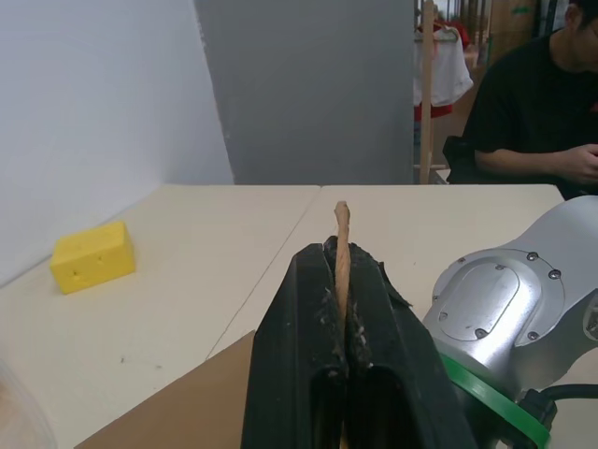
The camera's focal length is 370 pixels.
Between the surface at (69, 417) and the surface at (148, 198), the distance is 540mm.
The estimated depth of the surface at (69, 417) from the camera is 331mm.
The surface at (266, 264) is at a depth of 507mm.
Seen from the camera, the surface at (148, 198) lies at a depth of 803mm.
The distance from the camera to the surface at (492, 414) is 139mm.
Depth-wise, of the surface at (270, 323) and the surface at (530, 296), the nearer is the surface at (270, 323).
